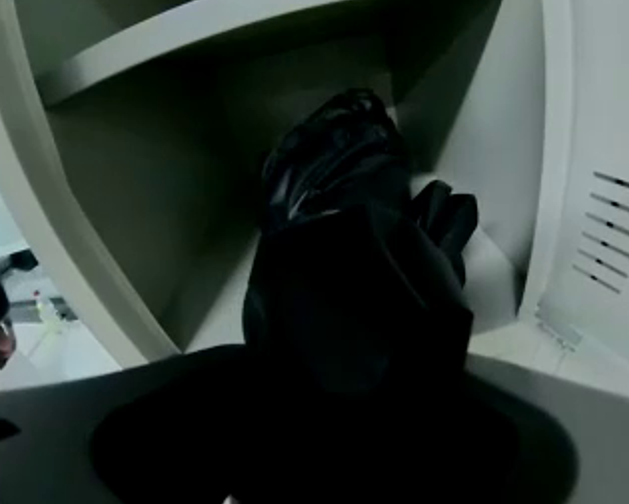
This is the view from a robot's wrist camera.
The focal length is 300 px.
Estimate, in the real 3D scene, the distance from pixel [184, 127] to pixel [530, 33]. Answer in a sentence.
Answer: The distance separating pixel [184, 127] and pixel [530, 33] is roughly 14.0 inches.
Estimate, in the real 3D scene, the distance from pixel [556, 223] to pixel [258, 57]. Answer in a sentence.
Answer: The distance separating pixel [556, 223] and pixel [258, 57] is roughly 18.9 inches.
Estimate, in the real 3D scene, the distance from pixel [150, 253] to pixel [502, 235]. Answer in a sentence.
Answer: The distance separating pixel [150, 253] and pixel [502, 235] is roughly 11.6 inches.
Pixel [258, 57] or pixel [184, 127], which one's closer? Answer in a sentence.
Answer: Of pixel [184, 127] and pixel [258, 57], nearest the camera position is pixel [184, 127].
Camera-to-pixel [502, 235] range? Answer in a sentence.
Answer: Relative to the camera, pixel [502, 235] sits at a depth of 8.5 inches.
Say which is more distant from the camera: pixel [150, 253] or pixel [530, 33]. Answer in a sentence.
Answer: Of the two, pixel [150, 253] and pixel [530, 33], the farther is pixel [150, 253].
